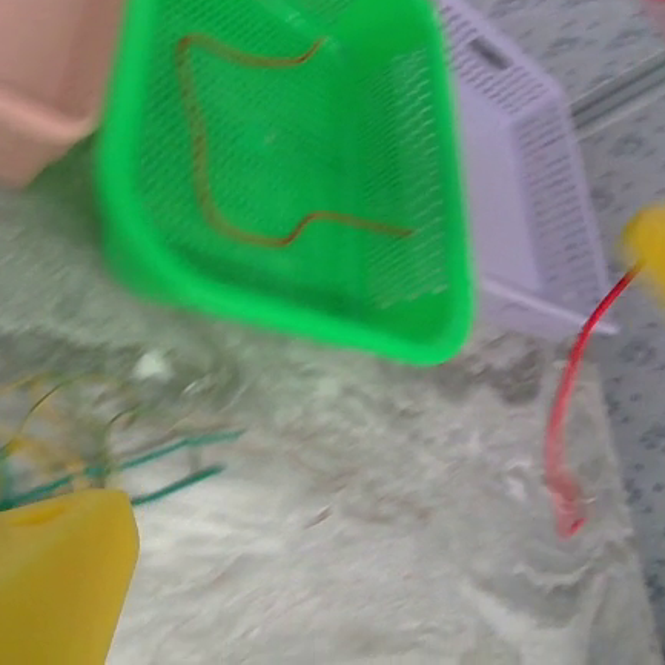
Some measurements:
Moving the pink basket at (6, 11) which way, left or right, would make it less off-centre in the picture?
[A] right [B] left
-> A
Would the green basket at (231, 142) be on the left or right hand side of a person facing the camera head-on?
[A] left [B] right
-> B
